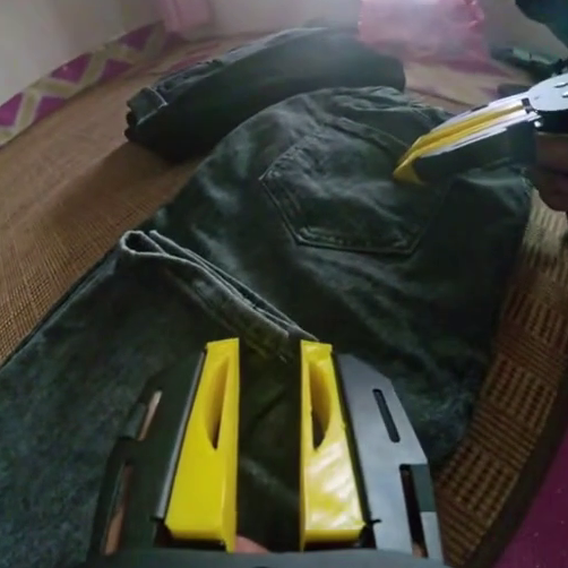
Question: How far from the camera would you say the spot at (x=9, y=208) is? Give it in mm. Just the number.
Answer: 532

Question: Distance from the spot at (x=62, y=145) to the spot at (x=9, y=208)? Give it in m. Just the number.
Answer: 0.275

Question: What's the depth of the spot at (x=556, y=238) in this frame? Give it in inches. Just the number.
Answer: 9.9

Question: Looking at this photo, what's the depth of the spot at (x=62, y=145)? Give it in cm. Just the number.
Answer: 71.0

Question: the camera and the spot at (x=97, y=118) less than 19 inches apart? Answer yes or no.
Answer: no

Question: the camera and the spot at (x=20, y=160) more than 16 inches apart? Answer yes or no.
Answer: yes

